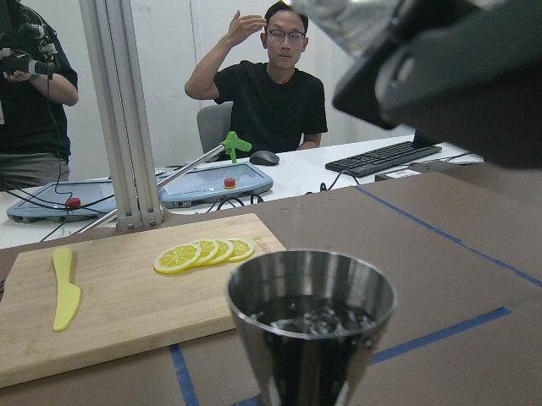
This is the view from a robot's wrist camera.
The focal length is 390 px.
What depth would a depth sensor at the camera report for the surface at (454, 85)?
Answer:
6.2 centimeters
Find the depth of the surface at (488, 225).
Answer:
59.2 centimeters
What depth would a depth sensor at the camera report for the surface at (213, 392)?
Answer:
31.8 centimeters
Could you estimate how far the surface at (129, 332) is from the camera?
Answer:
36.4 centimeters
The surface at (502, 64) and the surface at (483, 126): distance?
Answer:
1.2 centimeters
How far into the scene is the surface at (502, 64), counting from the camera?
Answer:
5.5 centimeters
I want to know how far the surface at (483, 126) is from the camera.
Answer:
6.5 centimeters
